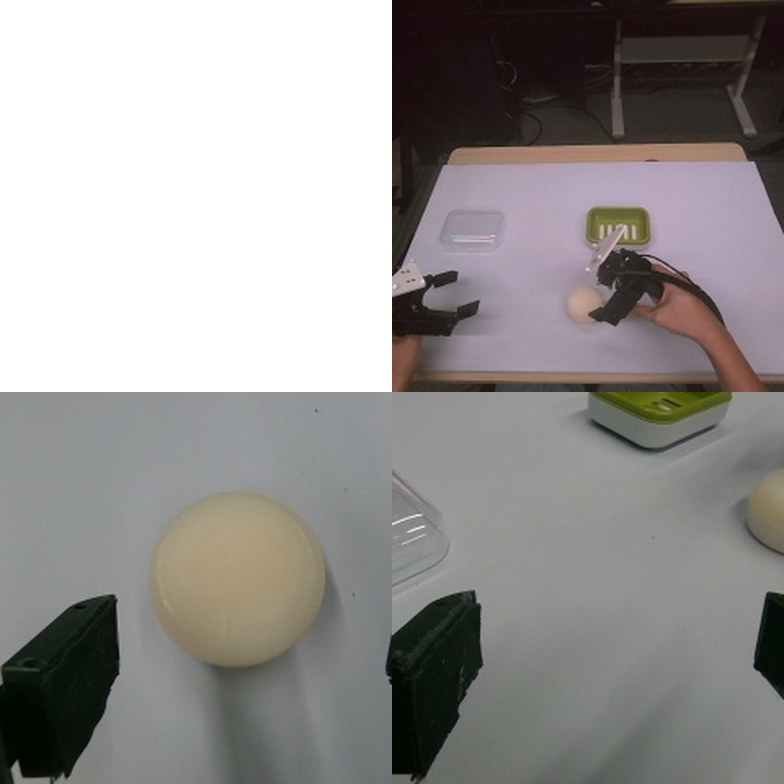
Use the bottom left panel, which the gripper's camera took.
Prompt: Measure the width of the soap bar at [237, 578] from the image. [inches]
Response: Just about 2.4 in.

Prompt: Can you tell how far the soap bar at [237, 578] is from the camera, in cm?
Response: Roughly 12.0 cm.

